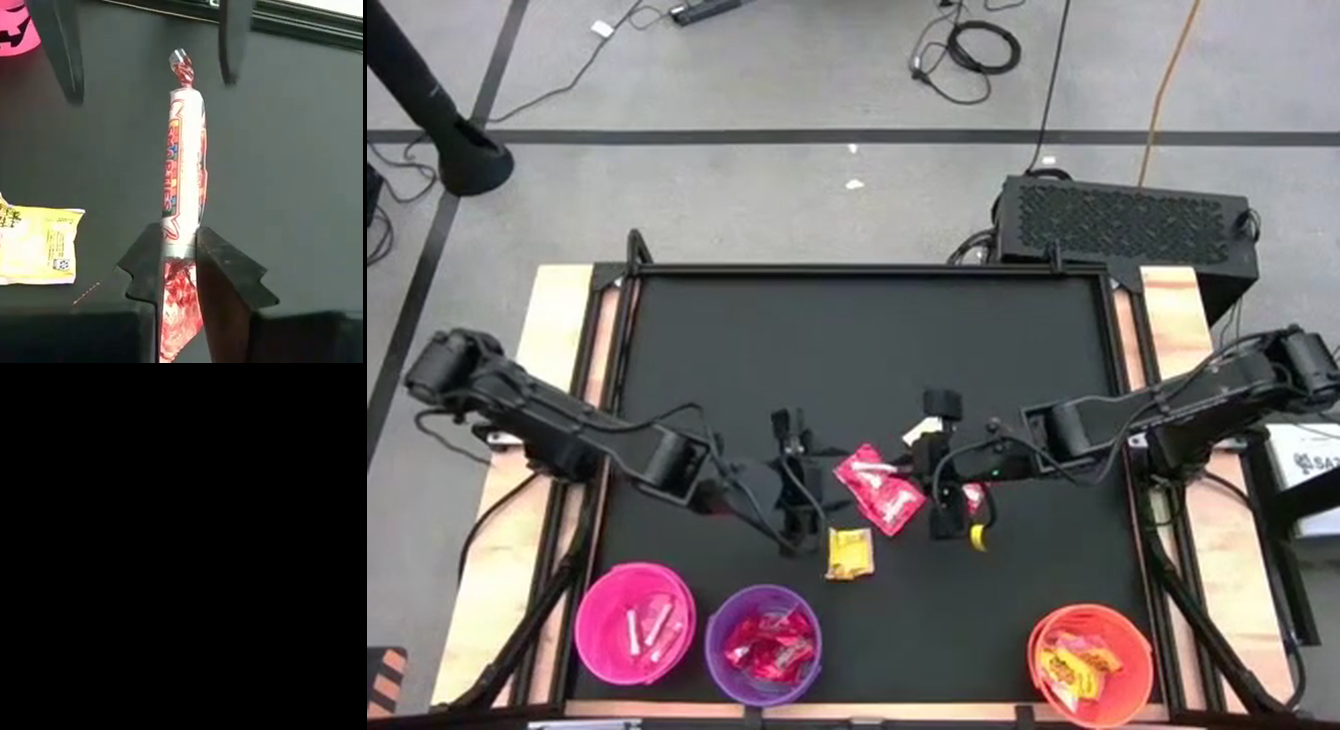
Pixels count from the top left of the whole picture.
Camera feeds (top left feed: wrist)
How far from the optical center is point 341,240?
1.131 feet

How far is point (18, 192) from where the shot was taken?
285 millimetres

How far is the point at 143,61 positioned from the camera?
1.386 feet

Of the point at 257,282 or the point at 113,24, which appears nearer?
the point at 257,282

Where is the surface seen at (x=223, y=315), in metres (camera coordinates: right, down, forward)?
(0.009, 0.031, 0.076)

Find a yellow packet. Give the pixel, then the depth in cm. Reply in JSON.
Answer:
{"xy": [34, 238], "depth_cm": 25.3}

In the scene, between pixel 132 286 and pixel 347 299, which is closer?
pixel 132 286

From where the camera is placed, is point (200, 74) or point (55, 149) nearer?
point (55, 149)

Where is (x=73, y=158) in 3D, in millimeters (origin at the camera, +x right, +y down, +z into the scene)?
(-108, -22, 318)

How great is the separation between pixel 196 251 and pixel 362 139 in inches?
16.48

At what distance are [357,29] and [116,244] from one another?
1.845 ft

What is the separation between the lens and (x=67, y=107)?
0.351 meters

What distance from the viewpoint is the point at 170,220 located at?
0.337 ft

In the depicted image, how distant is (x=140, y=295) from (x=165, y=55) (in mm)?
422

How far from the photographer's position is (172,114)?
0.115 metres

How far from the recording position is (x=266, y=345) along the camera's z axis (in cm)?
5.3

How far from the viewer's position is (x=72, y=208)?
11.40 inches

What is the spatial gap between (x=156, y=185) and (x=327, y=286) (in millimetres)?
185
